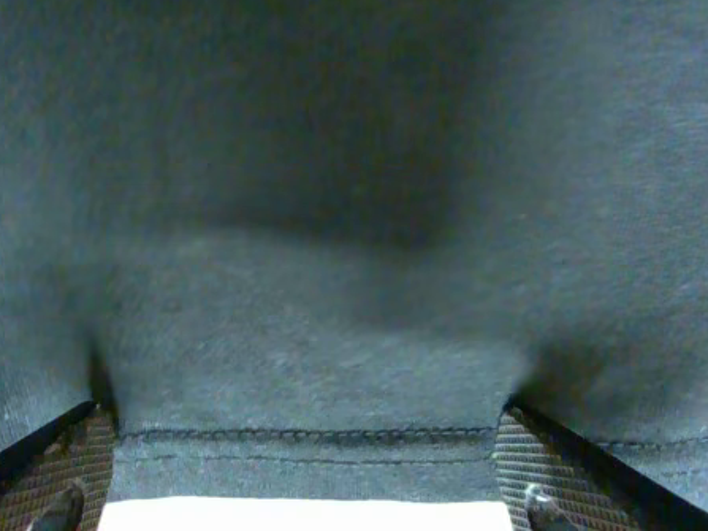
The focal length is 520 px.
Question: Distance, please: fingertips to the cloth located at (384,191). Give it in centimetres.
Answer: Looks like 4.8 centimetres.

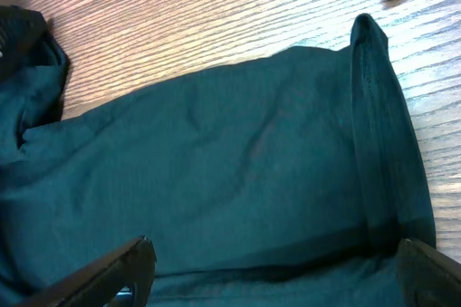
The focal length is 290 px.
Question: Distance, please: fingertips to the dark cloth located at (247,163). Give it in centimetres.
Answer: Looks like 15.2 centimetres.

